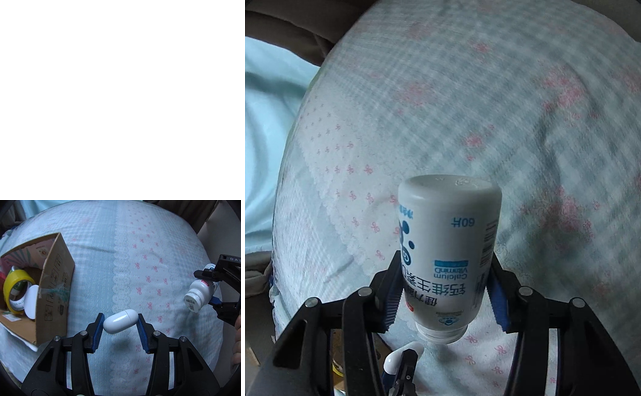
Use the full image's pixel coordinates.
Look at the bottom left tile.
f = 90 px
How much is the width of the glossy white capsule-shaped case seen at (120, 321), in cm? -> 2.0 centimeters or so.
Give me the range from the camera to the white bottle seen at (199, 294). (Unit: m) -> The white bottle seen at (199, 294) sits about 0.107 meters away.
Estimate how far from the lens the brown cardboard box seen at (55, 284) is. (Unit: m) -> The depth is 0.114 meters.
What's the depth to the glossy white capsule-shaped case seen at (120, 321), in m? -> It's 0.094 meters away.
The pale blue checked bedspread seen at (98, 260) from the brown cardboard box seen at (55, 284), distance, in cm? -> 11.4 centimeters or so.
